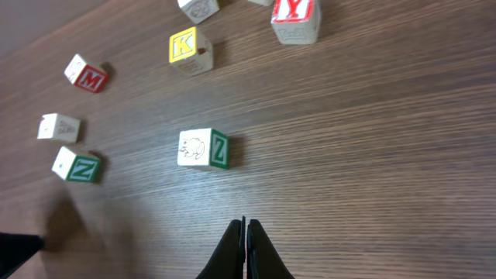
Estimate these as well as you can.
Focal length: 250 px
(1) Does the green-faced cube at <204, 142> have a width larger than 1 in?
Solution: yes
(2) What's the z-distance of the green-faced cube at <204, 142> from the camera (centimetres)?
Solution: 19.6
